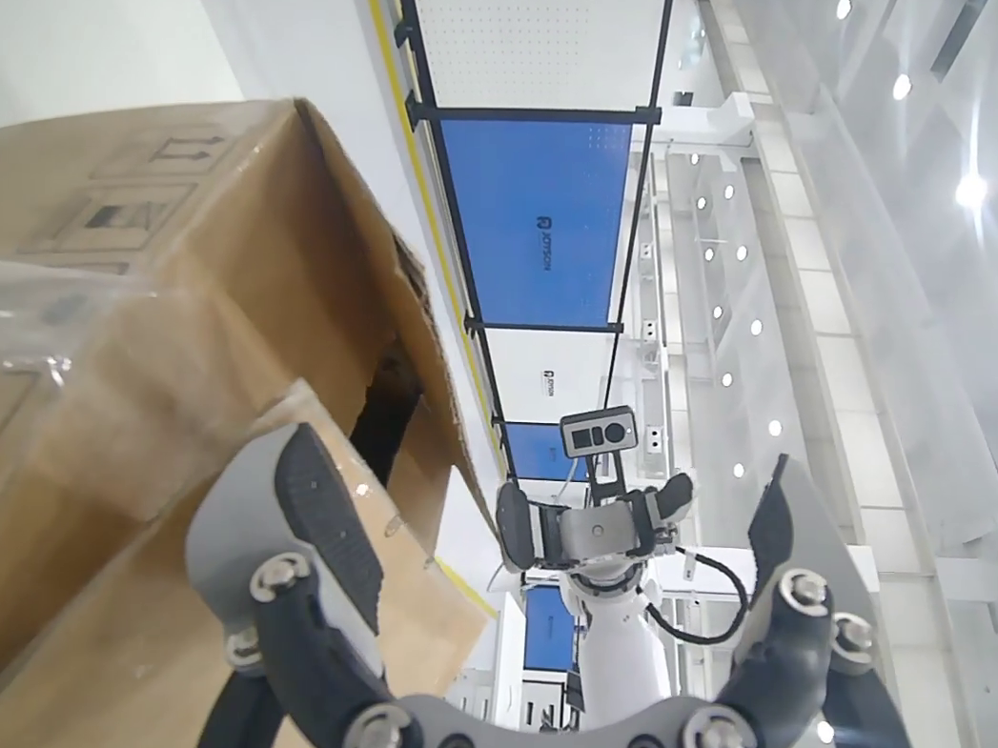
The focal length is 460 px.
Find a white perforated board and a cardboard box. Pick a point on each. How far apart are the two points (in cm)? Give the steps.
White perforated board: at (526, 18), depth ≈ 176.8 cm
Cardboard box: at (217, 256), depth ≈ 13.5 cm
Gap across the image ≈ 164.7 cm
Depth gap = 176.8 − 13.5 = 163.3 cm
Distance = √(gap across the image² + depth gap²) = √(164.7² + 163.3²) = 231.9 cm
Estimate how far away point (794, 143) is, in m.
5.145
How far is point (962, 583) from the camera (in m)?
3.584
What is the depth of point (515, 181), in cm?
236.5
